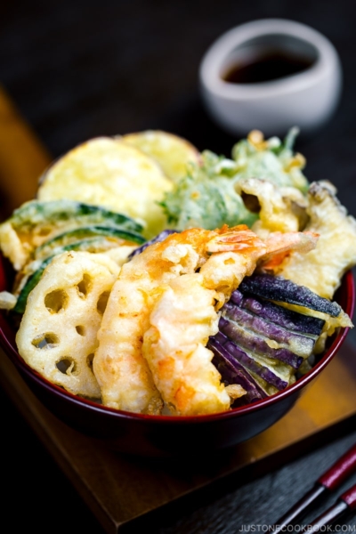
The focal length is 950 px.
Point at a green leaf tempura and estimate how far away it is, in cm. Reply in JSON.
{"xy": [222, 176], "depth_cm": 40.6}
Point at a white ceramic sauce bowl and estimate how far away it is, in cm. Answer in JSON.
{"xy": [276, 93], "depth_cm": 48.9}
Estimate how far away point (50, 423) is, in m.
0.372
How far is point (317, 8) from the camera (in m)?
0.628
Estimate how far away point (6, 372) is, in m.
0.393
